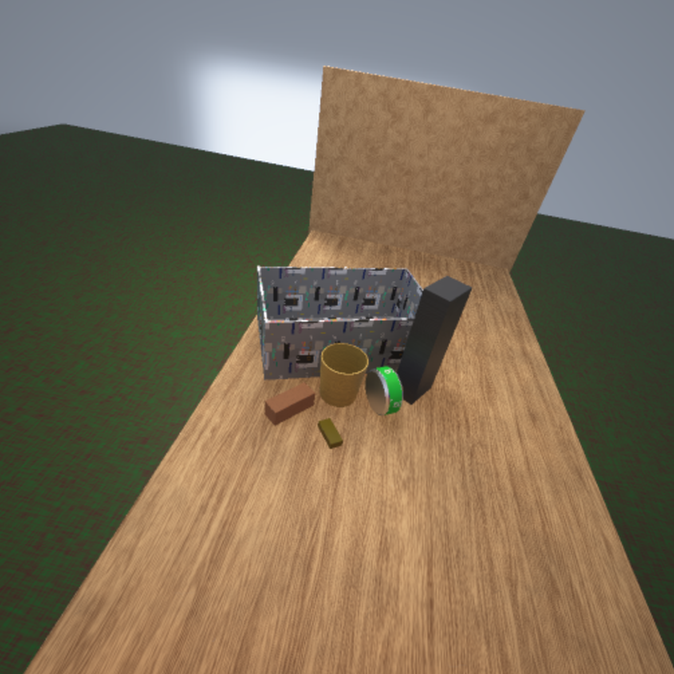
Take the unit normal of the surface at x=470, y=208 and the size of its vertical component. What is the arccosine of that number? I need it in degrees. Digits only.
90
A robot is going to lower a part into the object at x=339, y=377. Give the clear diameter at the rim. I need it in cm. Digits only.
8.0
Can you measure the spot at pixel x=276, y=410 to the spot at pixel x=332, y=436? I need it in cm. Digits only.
10.2
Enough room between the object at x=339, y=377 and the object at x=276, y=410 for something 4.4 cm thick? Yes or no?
no
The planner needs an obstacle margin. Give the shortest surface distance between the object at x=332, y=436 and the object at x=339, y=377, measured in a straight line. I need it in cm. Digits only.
3.9
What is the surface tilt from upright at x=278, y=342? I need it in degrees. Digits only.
0
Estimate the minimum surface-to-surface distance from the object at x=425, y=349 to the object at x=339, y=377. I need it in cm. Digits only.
6.5
